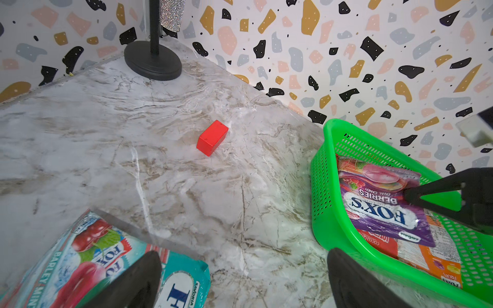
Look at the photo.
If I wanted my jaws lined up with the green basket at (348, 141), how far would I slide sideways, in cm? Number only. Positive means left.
-22.4

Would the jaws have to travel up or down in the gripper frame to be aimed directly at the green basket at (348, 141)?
down

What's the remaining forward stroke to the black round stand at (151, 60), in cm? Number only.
33.8

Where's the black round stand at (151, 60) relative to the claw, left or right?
left

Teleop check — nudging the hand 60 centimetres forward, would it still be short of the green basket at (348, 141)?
No

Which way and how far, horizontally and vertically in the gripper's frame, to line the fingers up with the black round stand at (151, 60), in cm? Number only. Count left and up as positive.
18.7, 9.9

